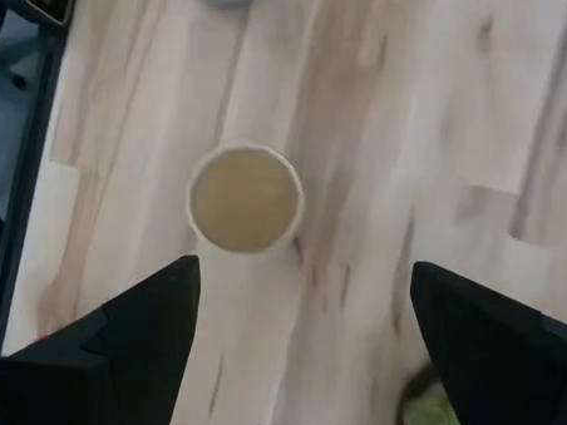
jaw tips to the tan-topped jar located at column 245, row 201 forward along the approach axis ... 9.5cm.
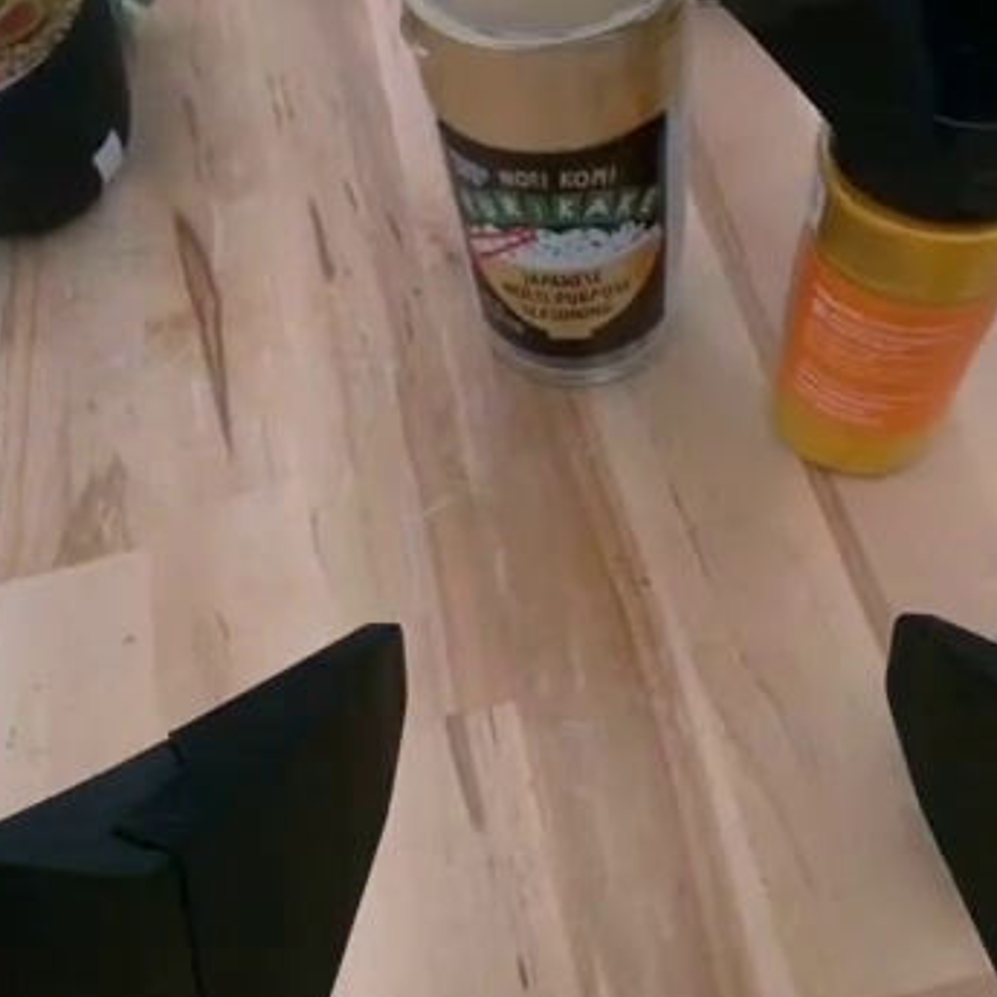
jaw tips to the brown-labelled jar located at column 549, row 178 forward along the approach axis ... 11.3cm.
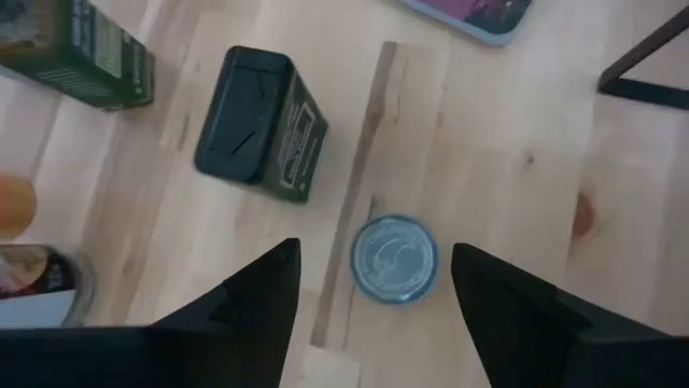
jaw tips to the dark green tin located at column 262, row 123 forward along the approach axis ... 4.2cm.
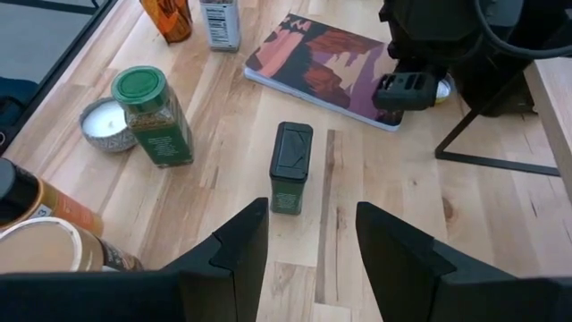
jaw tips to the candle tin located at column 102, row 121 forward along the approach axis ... 21.7cm.
